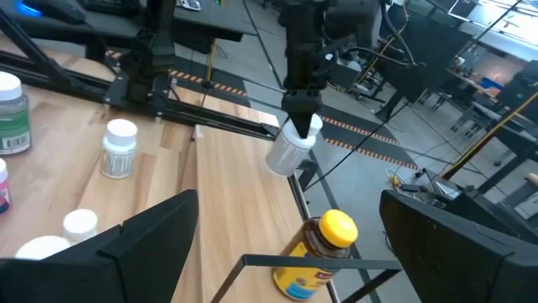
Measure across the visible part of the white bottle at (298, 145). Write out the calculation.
Real span ~ 6.4 cm
Endpoints: (279, 134), (309, 151)
Span in the image = sqrt((309 - 279)**2 + (151 - 134)**2) = 34 px
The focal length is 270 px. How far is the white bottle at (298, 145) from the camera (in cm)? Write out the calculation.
Depth = focal length * real span / span in the image = 270 * 6.4 / 34 = 50.8 cm
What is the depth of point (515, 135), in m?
2.344
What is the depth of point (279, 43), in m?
5.121
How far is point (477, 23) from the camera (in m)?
4.259
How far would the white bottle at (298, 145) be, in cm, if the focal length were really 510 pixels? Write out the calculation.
Depth = focal length * real span / span in the image = 510 * 6.4 / 34 = 96.0 cm
